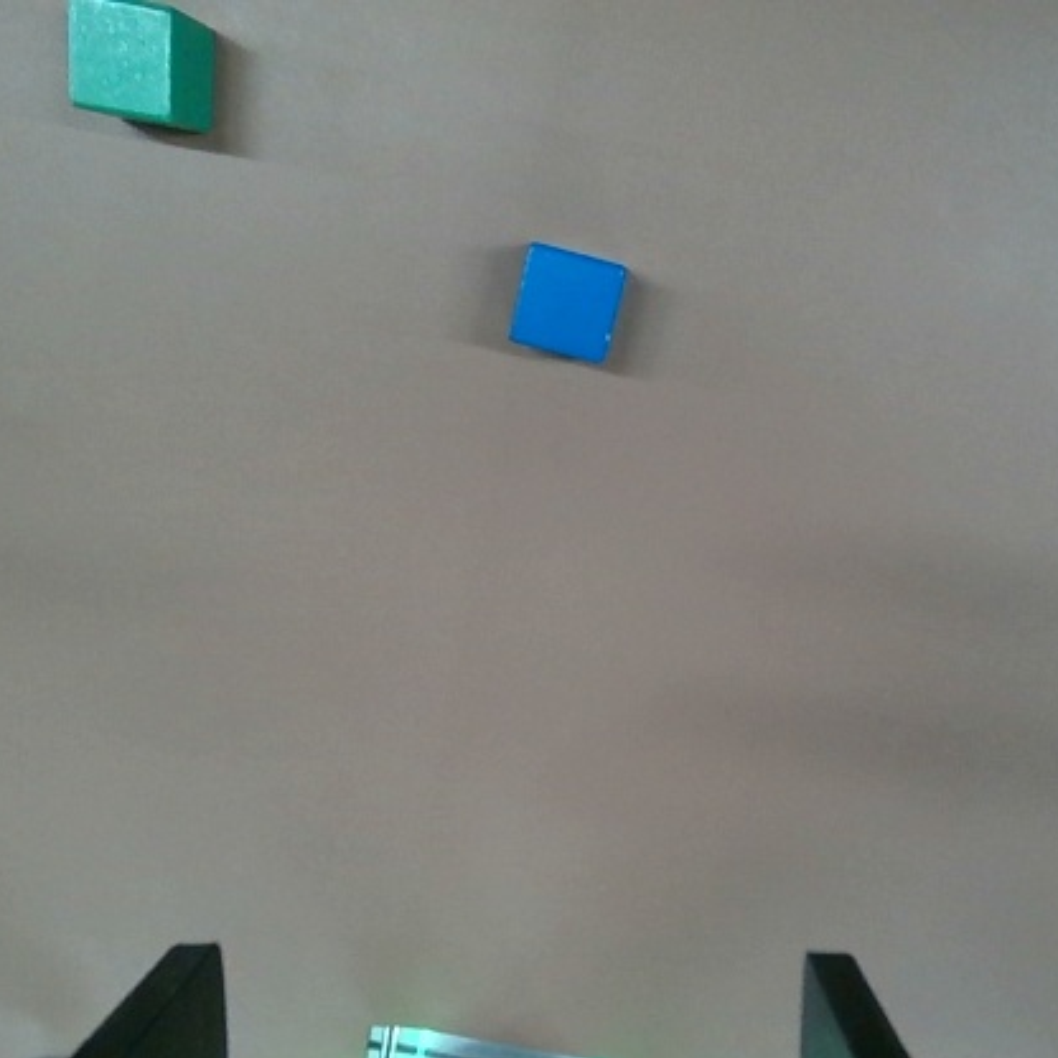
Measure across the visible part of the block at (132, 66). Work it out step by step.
Actual span ~ 6.5 cm
Edge pixels: (69, 66), (212, 66)
Span in pixels = 212 - 69 = 143 px
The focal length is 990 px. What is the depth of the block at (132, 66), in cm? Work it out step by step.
Depth = focal length * actual span / span in pixels = 990 * 6.5 / 143 = 45.0 cm
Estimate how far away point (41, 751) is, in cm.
64.5
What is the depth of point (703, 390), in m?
0.558
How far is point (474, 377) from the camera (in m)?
0.558
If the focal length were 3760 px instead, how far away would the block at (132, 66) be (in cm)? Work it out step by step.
Depth = focal length * actual span / span in pixels = 3760 * 6.5 / 143 = 170.9 cm
